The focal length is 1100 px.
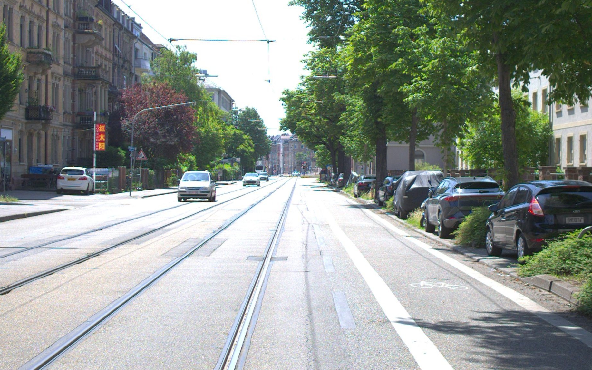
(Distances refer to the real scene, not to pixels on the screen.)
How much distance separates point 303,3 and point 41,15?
22917mm

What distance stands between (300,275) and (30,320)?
19.1 feet

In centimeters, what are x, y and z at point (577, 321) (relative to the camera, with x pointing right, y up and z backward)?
(306, -147, -1202)

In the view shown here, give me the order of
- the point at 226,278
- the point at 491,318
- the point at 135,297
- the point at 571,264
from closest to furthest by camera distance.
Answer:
the point at 491,318 < the point at 135,297 < the point at 226,278 < the point at 571,264

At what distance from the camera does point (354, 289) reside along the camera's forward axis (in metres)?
14.2

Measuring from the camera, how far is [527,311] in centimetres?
1272

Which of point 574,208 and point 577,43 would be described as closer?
point 574,208

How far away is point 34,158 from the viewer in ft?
232

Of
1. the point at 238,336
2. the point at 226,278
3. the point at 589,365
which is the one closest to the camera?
the point at 589,365

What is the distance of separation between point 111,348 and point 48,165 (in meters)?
64.1

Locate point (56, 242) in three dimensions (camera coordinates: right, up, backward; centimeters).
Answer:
(-470, -113, -2170)

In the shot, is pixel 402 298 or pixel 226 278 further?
pixel 226 278

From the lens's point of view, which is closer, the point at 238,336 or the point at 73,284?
the point at 238,336

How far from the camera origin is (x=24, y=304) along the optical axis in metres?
11.9

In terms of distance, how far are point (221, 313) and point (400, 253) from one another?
10.1 metres

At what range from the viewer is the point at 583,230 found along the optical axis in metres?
18.4

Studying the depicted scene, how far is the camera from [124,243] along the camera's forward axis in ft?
72.0

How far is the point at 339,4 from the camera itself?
52632 millimetres

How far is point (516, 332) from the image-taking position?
35.7ft

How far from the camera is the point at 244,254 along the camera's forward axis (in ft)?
64.8

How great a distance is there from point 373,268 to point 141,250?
15.5 feet

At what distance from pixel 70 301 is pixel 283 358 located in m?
4.12

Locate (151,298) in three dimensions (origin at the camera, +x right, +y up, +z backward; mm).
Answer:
(-1676, -1308, -12775)
